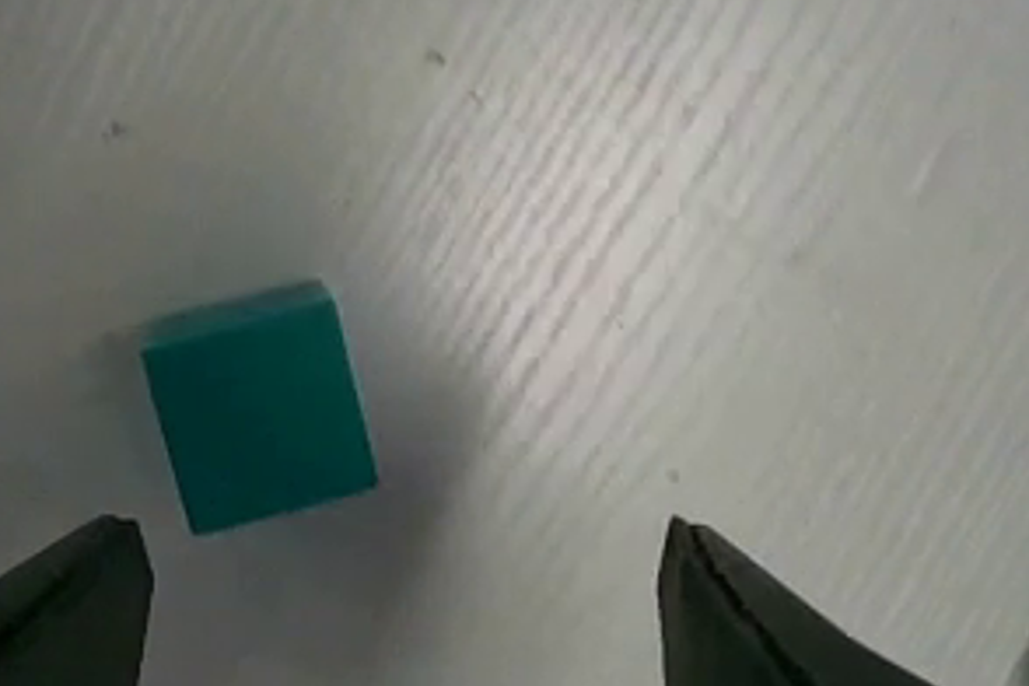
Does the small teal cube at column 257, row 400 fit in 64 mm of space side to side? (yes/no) yes
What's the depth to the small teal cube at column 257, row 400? ~17.8 cm
